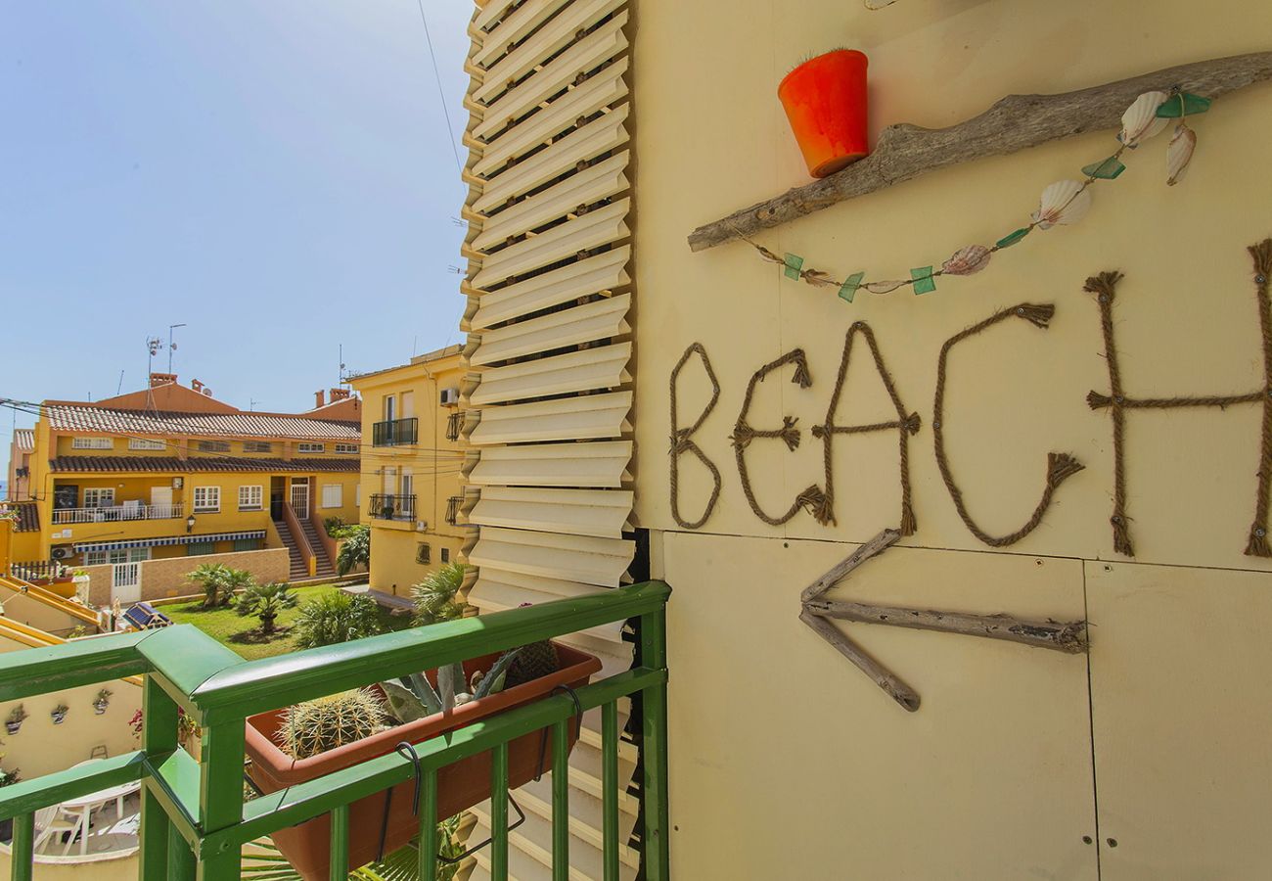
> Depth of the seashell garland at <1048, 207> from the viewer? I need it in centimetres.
81.9 cm.
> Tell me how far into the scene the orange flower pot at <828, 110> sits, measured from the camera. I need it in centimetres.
Approximately 90.2 cm.
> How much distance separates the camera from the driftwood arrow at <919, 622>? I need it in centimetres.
Its depth is about 88.7 cm.
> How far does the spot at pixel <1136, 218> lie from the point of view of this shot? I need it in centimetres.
81.7 cm from the camera.
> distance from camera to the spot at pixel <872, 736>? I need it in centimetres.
91.2 cm or so.
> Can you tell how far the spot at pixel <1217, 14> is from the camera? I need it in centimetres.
Looks like 80.1 cm.
